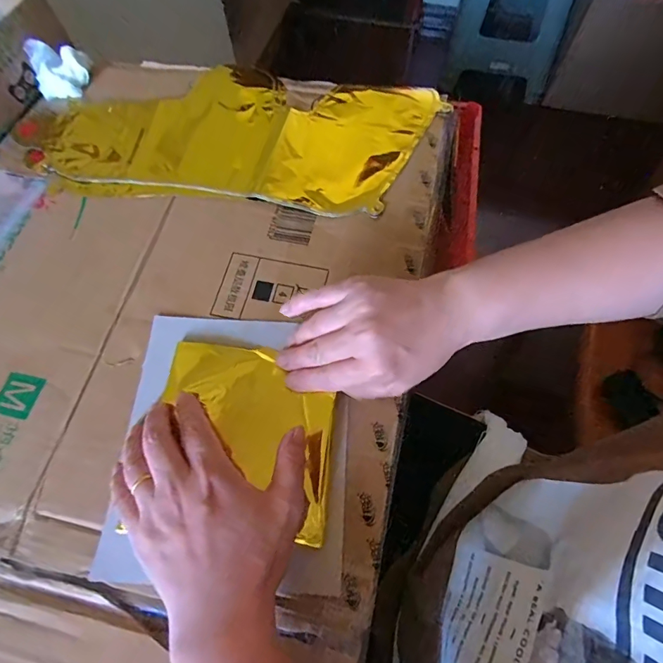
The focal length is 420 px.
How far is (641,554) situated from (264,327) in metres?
0.273

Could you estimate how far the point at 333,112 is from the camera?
45.3 centimetres

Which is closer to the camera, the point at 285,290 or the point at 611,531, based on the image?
the point at 611,531

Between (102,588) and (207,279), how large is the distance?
238 mm

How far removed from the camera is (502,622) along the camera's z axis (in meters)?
0.284

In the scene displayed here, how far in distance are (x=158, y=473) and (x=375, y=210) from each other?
28.6 cm

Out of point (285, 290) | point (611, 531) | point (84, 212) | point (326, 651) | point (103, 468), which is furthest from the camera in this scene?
point (84, 212)

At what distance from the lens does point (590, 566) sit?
0.727 feet

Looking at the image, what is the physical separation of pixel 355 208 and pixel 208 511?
286mm

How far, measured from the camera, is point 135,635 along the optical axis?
0.263 m

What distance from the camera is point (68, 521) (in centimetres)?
29.0

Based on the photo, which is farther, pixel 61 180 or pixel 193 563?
pixel 61 180

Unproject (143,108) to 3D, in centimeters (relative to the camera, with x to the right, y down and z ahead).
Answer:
(-21.2, -25.2, 47.2)

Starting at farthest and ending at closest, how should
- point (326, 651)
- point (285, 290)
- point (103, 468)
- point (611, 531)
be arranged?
point (285, 290)
point (103, 468)
point (326, 651)
point (611, 531)

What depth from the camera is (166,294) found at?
0.363 m

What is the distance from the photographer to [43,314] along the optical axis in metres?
0.356

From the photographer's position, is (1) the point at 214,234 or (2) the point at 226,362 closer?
(2) the point at 226,362

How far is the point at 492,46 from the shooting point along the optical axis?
1682mm

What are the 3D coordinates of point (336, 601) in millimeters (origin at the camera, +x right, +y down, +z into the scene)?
(3, 174, 270)

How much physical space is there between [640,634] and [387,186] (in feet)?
1.191

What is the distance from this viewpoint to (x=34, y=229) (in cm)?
40.0

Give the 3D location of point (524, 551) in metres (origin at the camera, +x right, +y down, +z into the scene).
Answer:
(0.141, 0.160, 0.305)
